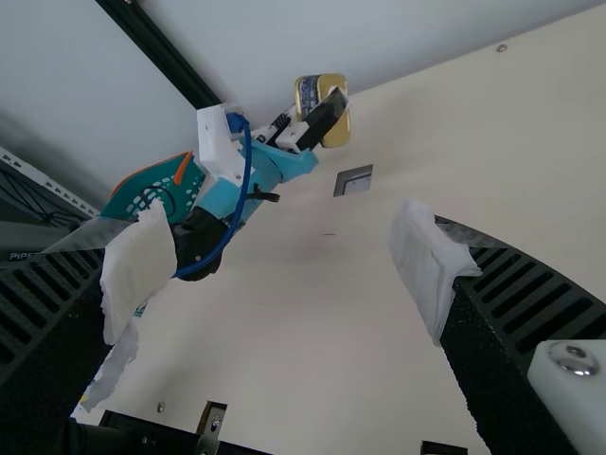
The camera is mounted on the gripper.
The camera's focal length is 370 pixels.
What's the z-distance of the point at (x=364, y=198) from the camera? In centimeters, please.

54.3

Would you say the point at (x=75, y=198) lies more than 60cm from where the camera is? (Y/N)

Y

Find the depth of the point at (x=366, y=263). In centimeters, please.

47.8

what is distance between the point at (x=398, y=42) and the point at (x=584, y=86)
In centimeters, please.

30.4

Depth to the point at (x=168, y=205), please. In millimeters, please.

760

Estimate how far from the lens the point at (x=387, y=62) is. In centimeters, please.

67.6

